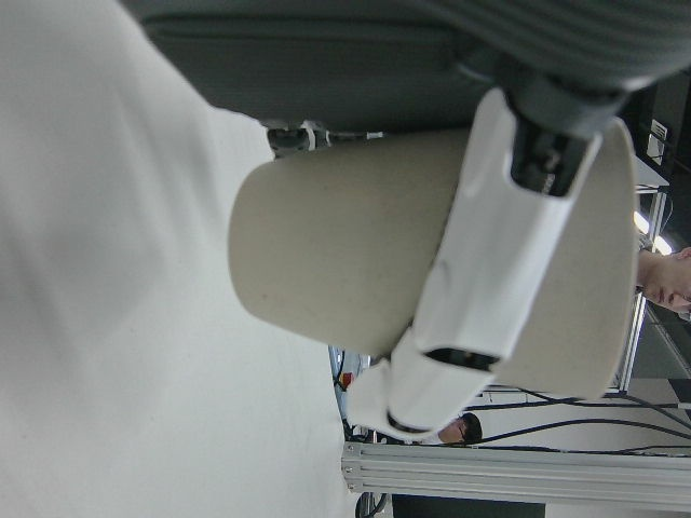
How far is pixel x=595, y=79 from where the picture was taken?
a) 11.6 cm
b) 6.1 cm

b)

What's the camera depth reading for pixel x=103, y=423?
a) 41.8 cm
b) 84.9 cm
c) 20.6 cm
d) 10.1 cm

c)

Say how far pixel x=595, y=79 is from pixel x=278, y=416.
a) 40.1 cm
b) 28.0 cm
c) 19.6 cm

a)

